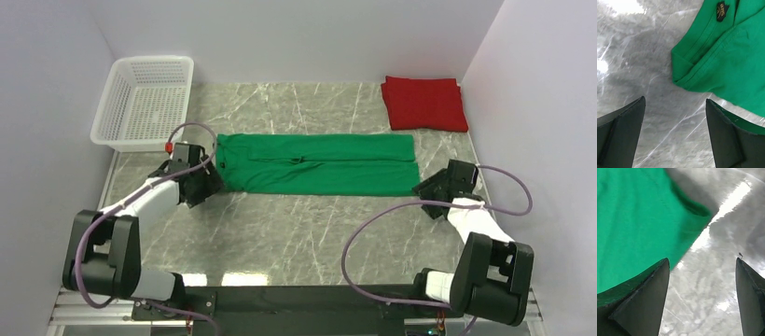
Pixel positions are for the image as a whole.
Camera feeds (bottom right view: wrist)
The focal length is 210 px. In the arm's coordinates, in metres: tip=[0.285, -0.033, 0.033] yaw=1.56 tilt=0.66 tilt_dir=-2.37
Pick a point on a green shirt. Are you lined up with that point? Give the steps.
Green shirt: pixel (611, 213)
Spot straight below the gripper: (716, 250)
Offset right in the image: about -0.116 m
Offset up in the image: about 0.016 m
Image right, in the arm's axes = (cos(yaw), sin(yaw)) = (cos(1.56), sin(1.56)) = (0.011, 1.000)
Image up, in the arm's axes = (-sin(yaw), cos(yaw)) = (-1.000, 0.011)
Move = offset right * image right + offset up * image up = -0.116 * (0.011, 1.000) + 0.016 * (-1.000, 0.011) = (-0.017, -0.116) m
Target = tip + move = (0.285, -0.033) + (-0.017, -0.116) = (0.268, -0.149) m
Distance to move = sqrt((-0.017)^2 + (-0.116)^2) = 0.117 m
Lined up (within 0.02 m)? 0.117 >= 0.02, so no
